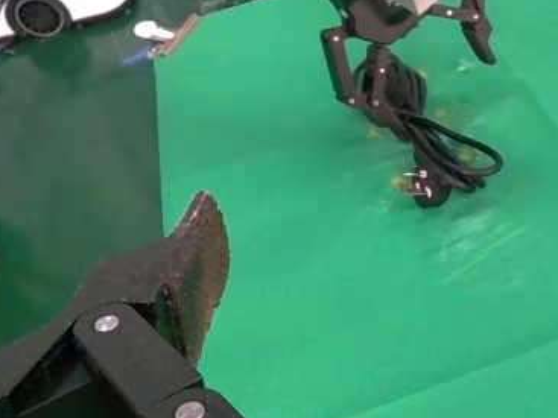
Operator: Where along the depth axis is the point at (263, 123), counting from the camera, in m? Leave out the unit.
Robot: 0.616
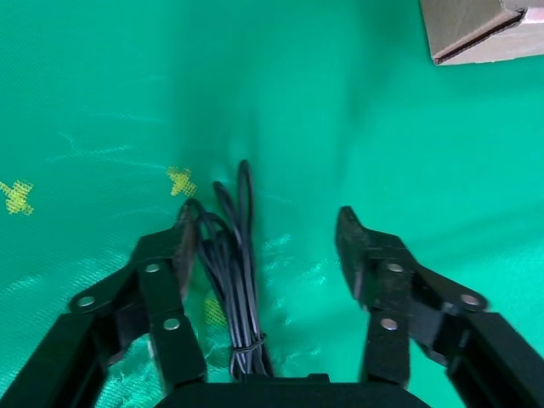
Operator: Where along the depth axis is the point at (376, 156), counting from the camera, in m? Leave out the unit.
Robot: 0.203
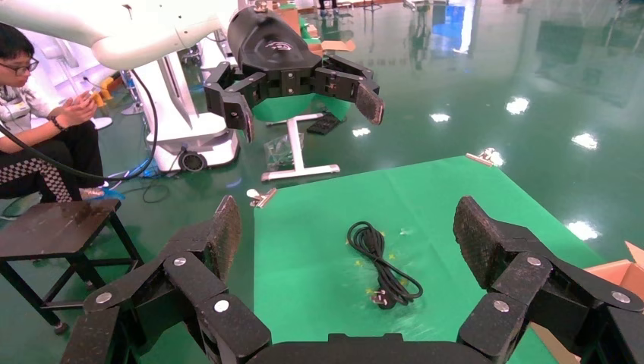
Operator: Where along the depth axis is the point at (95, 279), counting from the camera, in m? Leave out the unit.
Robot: 1.341
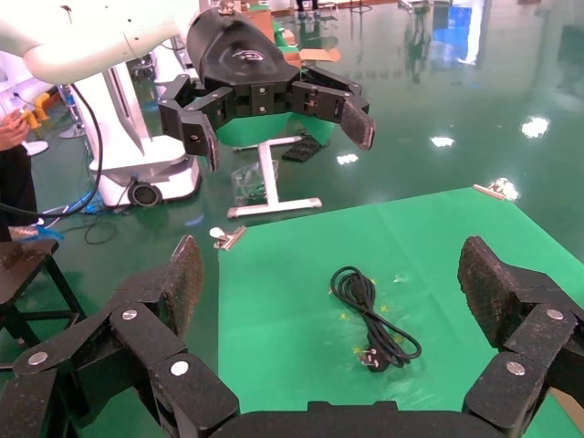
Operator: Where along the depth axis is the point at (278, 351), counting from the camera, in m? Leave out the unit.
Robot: 0.555
